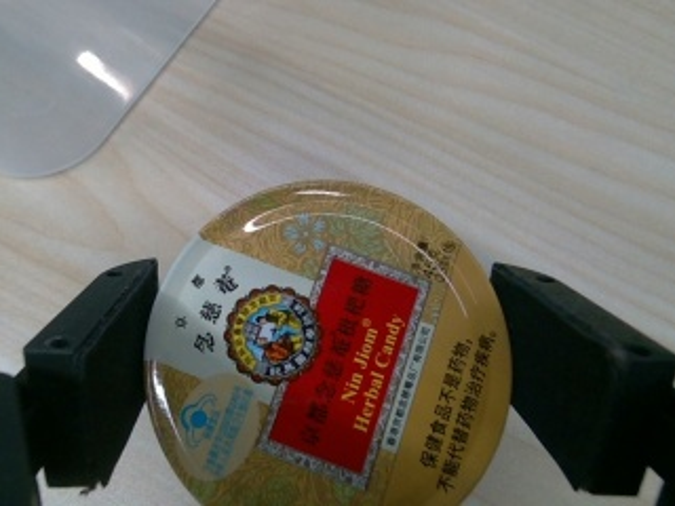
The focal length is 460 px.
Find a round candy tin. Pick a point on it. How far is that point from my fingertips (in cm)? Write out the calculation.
Where the fingertips would meet: pixel (311, 279), depth ~ 11.2 cm
Round candy tin: pixel (328, 344), depth ~ 7.3 cm
Forward = object depth - fingertip depth = 7.3 - 11.2 = -3.9 cm
Right of the fingertips ~ 0.0 cm
Down from the fingertips ~ 0.8 cm
Distance = sqrt(forward**2 + right**2 + down**2) = sqrt((-3.9)**2 + 0.0**2 + 0.8**2) = 4.0 cm
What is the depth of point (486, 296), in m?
0.075
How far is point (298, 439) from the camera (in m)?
0.071
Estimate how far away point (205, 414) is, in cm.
7.1
